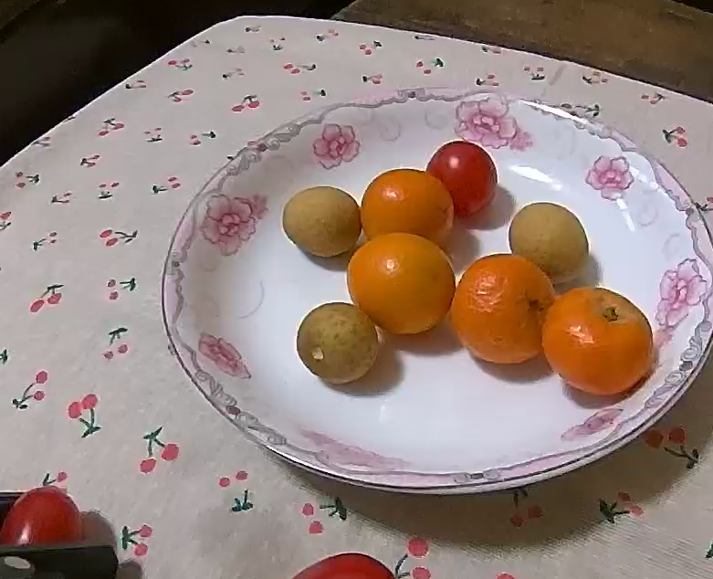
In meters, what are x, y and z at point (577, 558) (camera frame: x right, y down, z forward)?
(0.064, 0.073, 0.175)

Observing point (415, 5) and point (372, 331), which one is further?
point (415, 5)

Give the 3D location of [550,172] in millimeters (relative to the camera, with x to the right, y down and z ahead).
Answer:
(78, -50, 268)

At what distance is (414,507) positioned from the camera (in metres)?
0.19

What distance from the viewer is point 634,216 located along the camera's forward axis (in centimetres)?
23.9

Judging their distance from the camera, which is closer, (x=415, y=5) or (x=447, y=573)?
(x=447, y=573)

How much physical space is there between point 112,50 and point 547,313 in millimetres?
378

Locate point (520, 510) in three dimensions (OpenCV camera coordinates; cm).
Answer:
(4.9, 6.3, 18.7)

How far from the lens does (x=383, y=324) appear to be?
21.4cm

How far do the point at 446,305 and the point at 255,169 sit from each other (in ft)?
0.33

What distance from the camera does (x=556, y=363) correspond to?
18.9cm

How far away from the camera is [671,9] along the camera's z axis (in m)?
0.42

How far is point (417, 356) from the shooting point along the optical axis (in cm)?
22.2

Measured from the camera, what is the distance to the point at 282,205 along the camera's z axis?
27.0cm

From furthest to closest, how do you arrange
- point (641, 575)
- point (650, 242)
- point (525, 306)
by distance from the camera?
point (650, 242)
point (525, 306)
point (641, 575)

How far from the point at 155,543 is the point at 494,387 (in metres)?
0.12

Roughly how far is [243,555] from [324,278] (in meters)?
0.10

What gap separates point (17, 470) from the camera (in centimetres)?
21.9

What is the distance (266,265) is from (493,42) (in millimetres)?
232

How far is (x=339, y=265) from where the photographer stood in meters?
0.25

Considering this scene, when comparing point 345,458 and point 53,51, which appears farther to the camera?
point 53,51

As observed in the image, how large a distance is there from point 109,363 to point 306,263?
8.3 cm

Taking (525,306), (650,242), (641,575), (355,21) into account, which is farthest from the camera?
(355,21)
